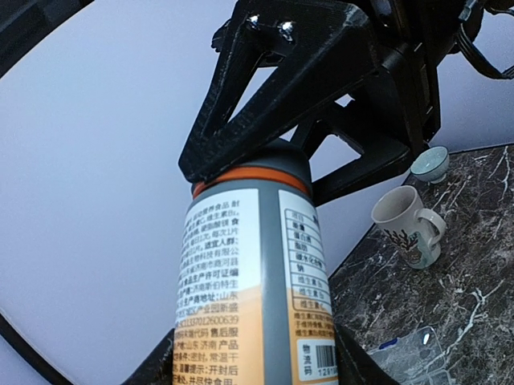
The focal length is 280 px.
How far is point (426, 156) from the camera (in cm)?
61.6
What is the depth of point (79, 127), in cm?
52.1
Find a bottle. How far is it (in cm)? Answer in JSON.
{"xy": [249, 289], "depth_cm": 7.3}
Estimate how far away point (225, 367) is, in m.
0.061
